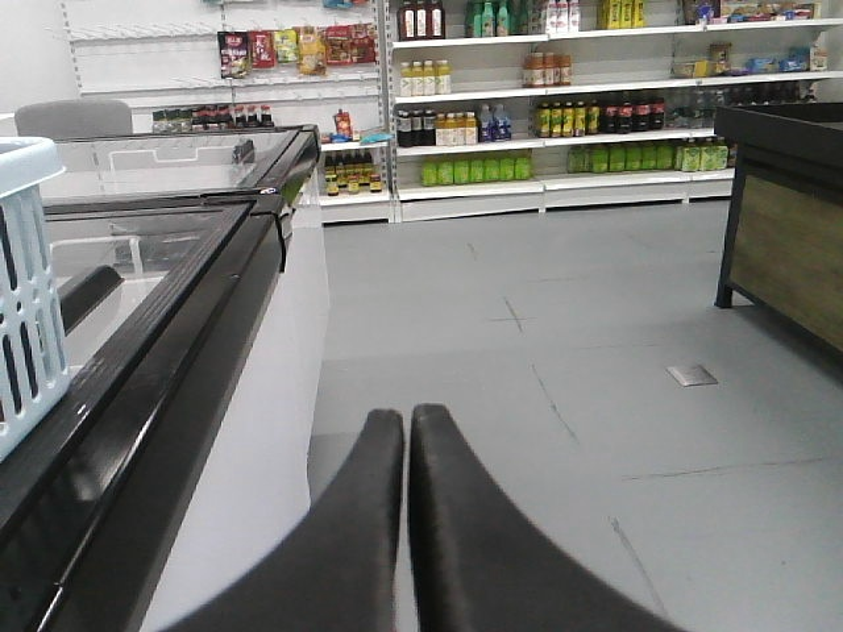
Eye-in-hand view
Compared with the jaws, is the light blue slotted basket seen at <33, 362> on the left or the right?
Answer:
left
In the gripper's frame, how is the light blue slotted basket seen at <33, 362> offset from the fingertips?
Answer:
left 20.1 centimeters, down 10.0 centimeters and forward 22.3 centimeters
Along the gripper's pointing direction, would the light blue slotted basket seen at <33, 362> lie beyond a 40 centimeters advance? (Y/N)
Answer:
N
